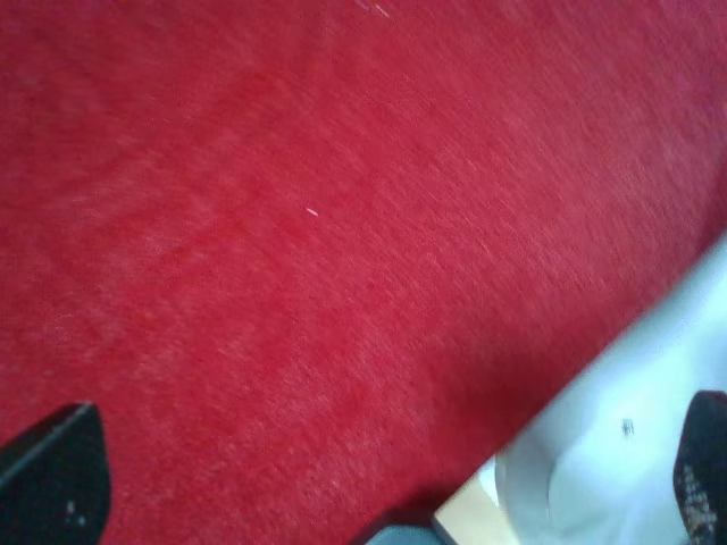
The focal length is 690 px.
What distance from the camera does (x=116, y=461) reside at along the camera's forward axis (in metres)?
0.289

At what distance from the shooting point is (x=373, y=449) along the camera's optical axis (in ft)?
0.956

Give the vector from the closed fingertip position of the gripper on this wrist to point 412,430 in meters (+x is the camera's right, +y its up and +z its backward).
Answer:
(0.015, -0.035, -0.169)

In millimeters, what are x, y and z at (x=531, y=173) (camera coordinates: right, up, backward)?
(70, 45, -299)

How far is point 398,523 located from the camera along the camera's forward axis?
0.252 metres

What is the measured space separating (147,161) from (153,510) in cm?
14.6

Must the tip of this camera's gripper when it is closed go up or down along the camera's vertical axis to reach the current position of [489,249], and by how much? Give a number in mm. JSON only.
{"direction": "up", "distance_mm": 42}

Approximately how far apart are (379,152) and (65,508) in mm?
218

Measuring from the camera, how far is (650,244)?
0.980ft

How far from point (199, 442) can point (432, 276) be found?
0.120m

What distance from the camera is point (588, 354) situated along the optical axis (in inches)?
11.66

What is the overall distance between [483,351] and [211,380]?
0.116 metres

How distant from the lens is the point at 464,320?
295 millimetres

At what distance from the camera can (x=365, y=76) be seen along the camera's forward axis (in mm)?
299

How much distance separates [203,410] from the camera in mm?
291

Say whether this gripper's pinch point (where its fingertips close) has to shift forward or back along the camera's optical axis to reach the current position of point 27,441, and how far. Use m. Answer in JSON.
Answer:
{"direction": "back", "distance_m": 0.018}

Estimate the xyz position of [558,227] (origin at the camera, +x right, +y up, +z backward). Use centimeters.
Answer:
(8.1, 2.1, -29.8)

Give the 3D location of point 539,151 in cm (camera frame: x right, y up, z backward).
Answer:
(7.3, 5.4, -30.0)

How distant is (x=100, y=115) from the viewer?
0.297 metres

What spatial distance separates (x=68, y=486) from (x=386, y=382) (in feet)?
0.638

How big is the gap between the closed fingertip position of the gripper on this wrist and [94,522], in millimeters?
51

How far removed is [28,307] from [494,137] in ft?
0.691
